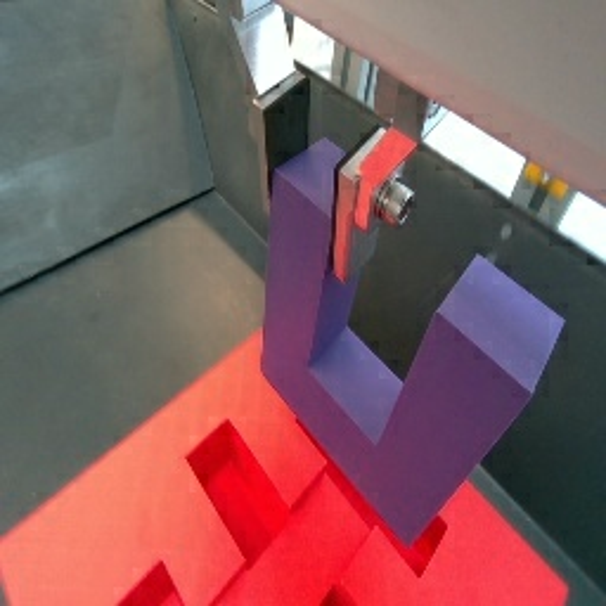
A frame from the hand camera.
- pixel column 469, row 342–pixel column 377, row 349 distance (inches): 10.0
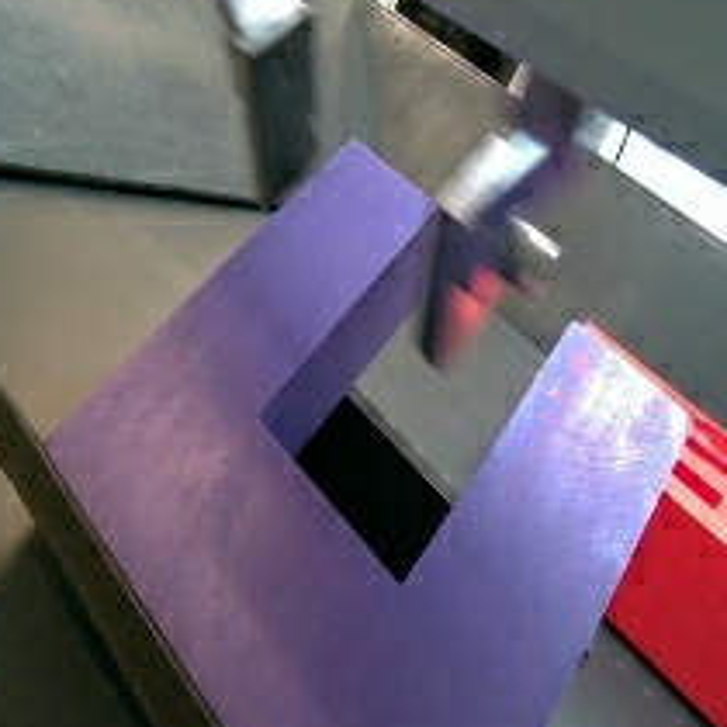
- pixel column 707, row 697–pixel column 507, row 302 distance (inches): 13.8
